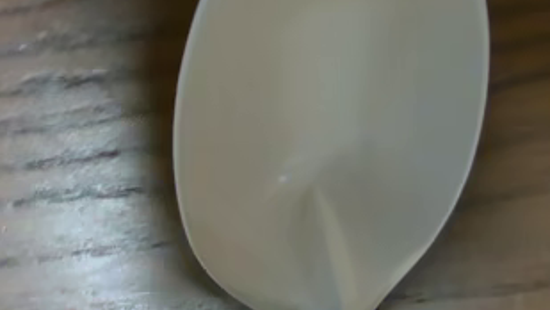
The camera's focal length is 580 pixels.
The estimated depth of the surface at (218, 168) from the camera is 0.08 m.
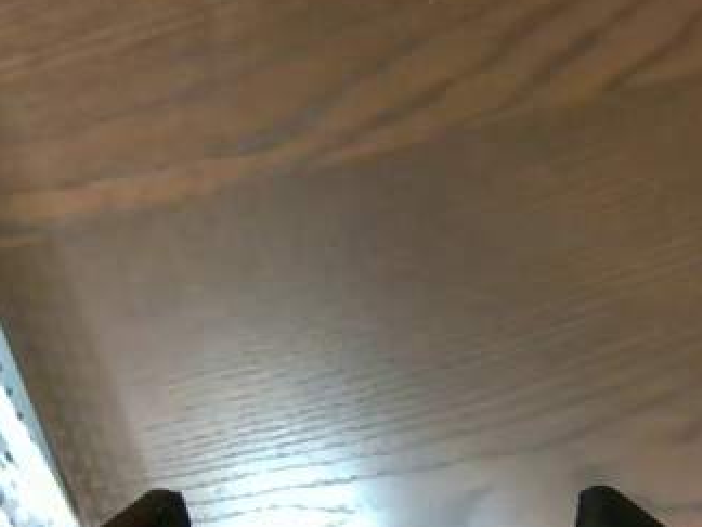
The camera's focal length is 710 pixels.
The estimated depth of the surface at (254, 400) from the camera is 0.36 m.
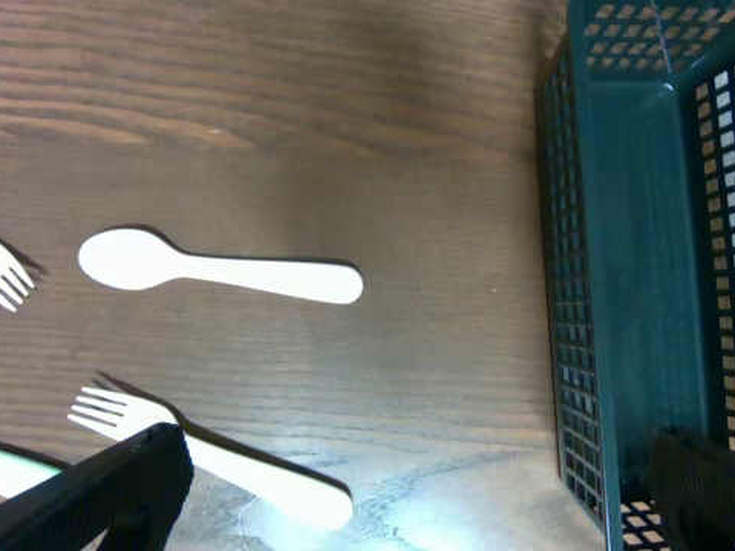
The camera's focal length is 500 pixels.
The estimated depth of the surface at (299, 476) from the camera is 0.29 m.
